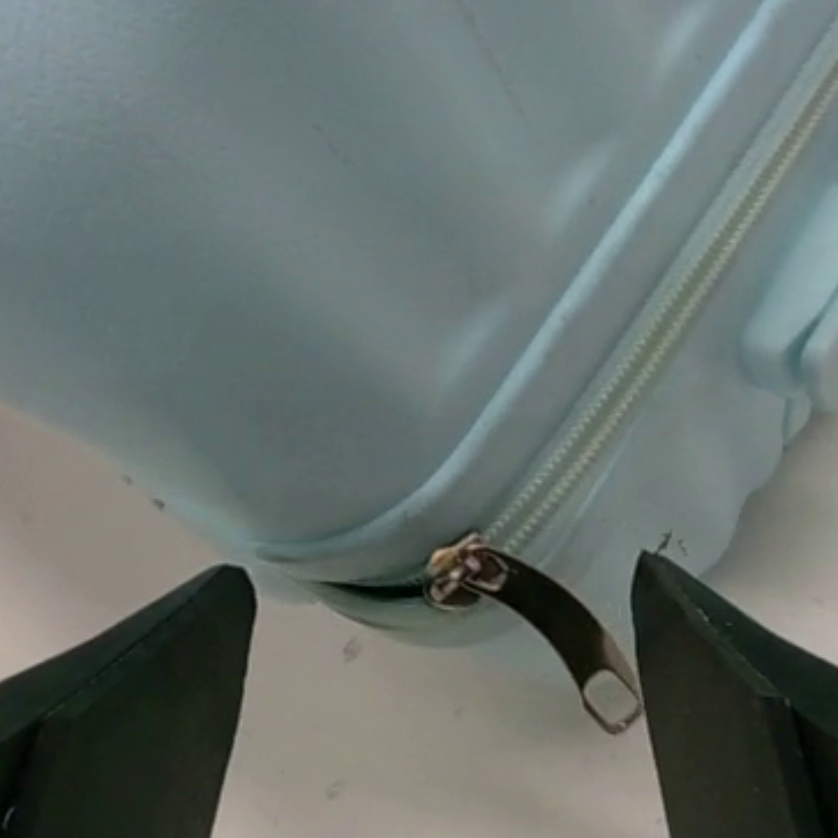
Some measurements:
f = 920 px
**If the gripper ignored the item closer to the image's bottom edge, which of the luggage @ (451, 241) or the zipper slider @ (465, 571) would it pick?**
the luggage

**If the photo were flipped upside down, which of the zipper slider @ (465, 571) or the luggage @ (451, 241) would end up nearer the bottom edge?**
the luggage

